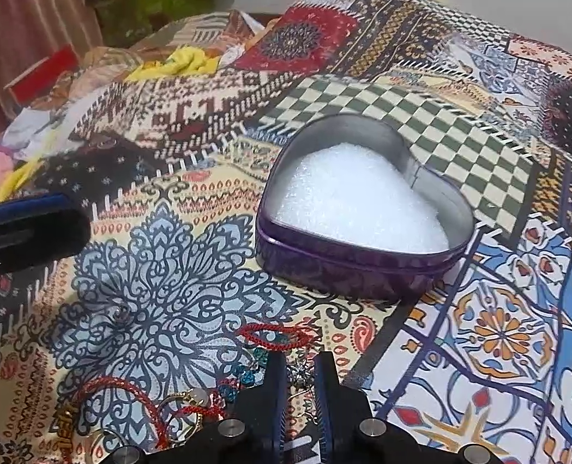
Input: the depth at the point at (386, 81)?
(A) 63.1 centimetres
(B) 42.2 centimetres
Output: B
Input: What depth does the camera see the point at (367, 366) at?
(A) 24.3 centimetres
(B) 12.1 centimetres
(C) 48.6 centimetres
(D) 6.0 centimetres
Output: B
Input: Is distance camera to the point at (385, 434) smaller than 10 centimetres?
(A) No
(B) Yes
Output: B
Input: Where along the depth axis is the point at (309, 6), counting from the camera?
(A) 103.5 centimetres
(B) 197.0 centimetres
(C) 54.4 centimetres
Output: C
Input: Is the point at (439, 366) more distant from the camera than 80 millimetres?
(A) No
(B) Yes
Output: B
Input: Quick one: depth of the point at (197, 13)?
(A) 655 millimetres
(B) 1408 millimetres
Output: B
